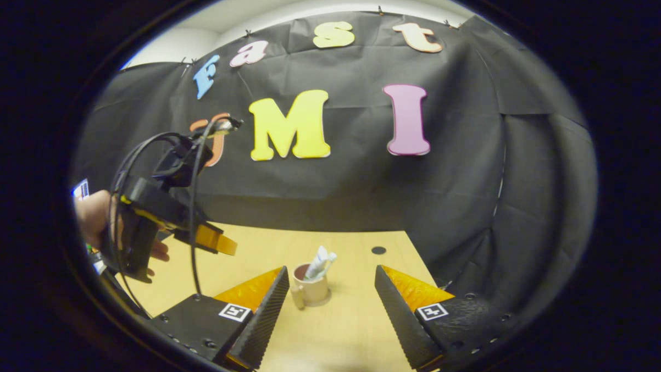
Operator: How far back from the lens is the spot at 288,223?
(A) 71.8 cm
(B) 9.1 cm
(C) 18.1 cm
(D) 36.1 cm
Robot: A
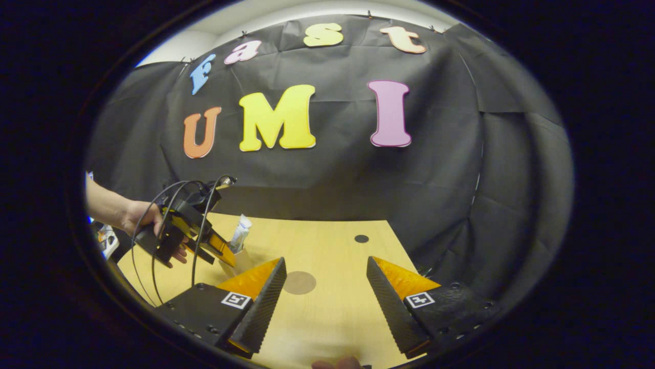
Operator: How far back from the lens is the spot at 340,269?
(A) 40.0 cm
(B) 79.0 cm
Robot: A
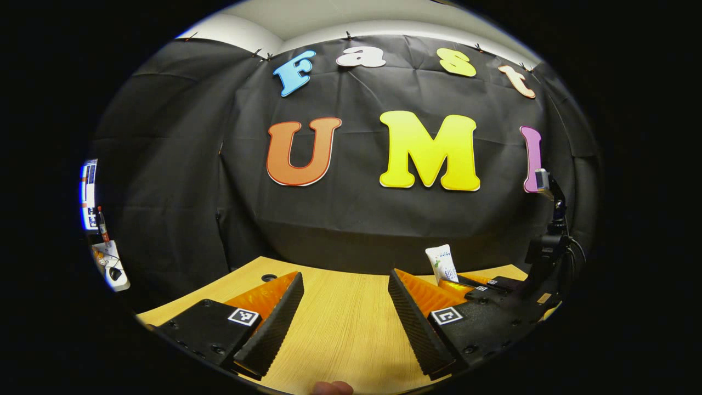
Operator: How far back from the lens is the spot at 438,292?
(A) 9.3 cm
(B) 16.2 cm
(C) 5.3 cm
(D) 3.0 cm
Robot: A
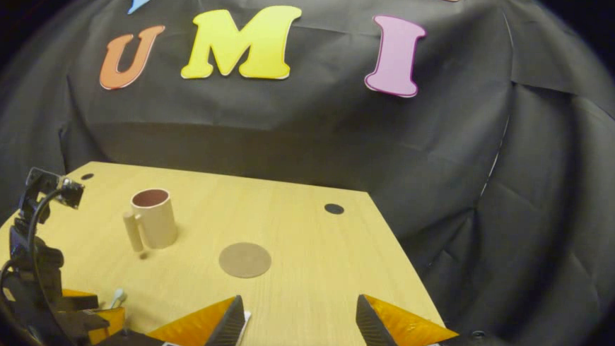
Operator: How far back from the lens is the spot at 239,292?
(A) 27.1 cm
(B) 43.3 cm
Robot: A
